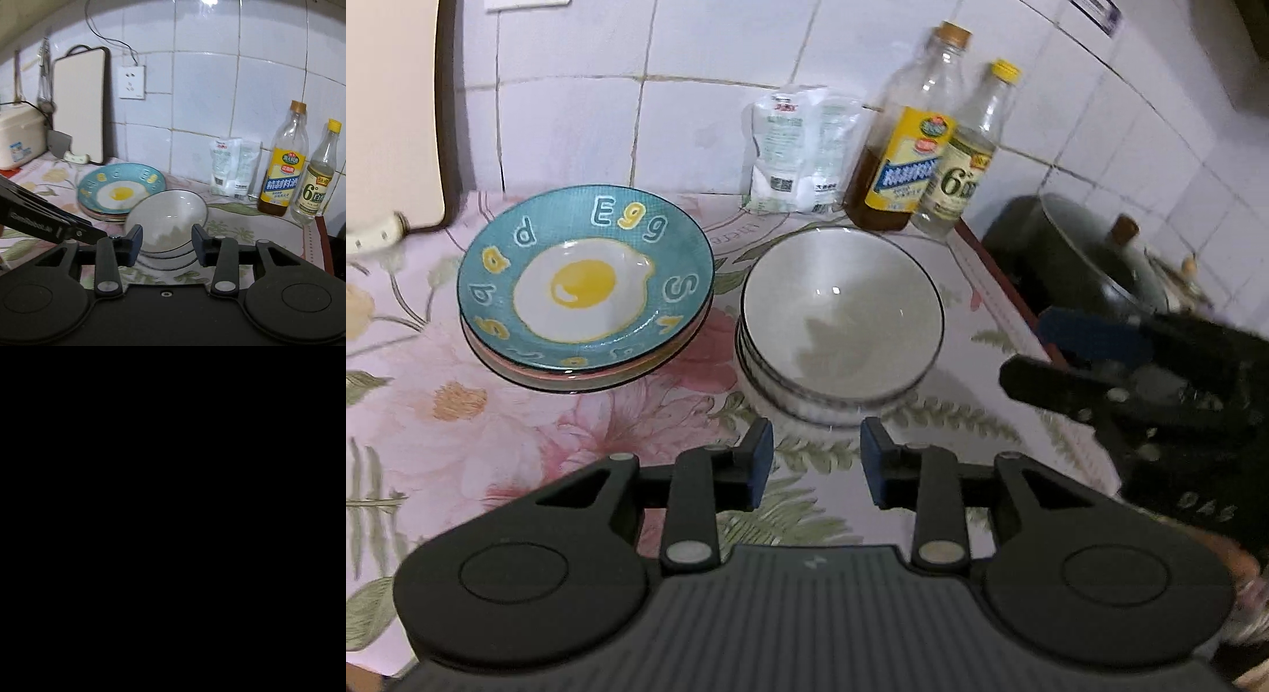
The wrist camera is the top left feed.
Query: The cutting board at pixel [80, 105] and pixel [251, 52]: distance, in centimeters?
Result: Approximately 51.0 cm
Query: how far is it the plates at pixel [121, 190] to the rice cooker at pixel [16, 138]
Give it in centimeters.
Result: Approximately 46.8 cm
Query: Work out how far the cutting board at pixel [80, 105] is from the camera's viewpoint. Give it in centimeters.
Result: Approximately 56.1 cm
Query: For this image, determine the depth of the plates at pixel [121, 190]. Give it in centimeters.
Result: Approximately 45.5 cm
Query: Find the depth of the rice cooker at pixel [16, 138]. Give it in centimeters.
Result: Approximately 53.4 cm
